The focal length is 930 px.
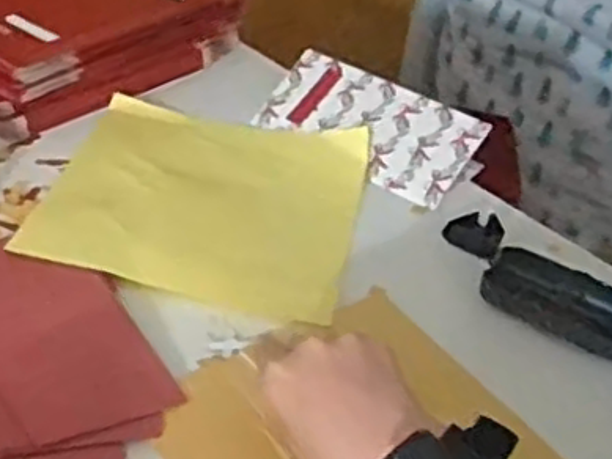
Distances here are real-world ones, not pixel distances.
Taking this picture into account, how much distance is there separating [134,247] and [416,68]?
3.479 feet

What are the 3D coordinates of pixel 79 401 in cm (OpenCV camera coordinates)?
(-12.7, 9.6, 50.6)

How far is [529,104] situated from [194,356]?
108.5cm

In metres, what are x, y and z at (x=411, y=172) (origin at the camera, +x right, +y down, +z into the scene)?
(0.081, -0.043, 0.725)

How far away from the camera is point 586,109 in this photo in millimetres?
1464

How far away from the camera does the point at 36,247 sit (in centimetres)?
58.9

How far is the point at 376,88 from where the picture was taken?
30.21 inches

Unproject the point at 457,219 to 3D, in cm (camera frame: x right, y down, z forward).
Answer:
(11.1, -0.6, 69.4)

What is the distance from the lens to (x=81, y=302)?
1.833ft

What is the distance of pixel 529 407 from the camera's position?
1.842ft

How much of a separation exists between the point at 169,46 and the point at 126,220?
23.4 cm

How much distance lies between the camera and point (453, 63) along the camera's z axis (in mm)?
1564

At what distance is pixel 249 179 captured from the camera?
0.675 m

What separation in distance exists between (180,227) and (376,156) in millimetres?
189

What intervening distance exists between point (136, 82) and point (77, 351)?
333mm

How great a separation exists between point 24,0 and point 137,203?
26.1 centimetres

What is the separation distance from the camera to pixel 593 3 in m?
1.370

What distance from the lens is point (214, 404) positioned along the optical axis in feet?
1.716
